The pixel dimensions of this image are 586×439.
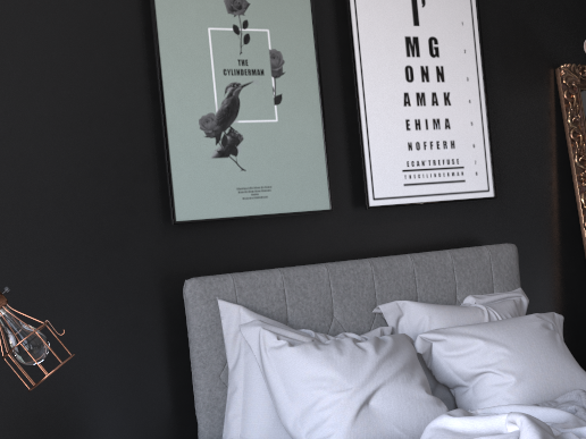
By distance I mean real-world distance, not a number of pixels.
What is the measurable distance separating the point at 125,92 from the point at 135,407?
1.27m

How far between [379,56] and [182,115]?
3.49 ft

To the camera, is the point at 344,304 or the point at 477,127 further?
the point at 477,127

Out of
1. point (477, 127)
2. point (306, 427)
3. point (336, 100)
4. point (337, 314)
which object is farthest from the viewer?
point (477, 127)

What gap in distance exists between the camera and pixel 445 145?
4851mm

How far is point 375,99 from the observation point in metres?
4.65

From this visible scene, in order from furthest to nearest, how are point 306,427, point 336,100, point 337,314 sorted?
point 336,100
point 337,314
point 306,427

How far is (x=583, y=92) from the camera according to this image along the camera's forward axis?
5.39 meters

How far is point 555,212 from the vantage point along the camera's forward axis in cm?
527

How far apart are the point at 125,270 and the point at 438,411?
134 cm

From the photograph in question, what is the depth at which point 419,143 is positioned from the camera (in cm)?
477

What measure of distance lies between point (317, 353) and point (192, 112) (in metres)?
1.14

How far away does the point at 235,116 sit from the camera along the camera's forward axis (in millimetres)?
4256

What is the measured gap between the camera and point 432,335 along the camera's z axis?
13.6ft

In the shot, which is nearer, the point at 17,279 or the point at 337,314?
the point at 17,279

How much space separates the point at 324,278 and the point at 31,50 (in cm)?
152

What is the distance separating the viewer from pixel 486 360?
160 inches

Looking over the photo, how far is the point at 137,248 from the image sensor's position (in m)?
4.03

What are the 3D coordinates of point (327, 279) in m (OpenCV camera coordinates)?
(0.15, 0.26, 4.31)

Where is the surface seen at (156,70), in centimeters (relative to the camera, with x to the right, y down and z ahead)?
(-56, -61, 413)

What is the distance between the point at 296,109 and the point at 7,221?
1.37 m

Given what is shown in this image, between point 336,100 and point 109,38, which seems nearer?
point 109,38

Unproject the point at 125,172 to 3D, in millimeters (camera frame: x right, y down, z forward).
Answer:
(-672, -186, 4026)
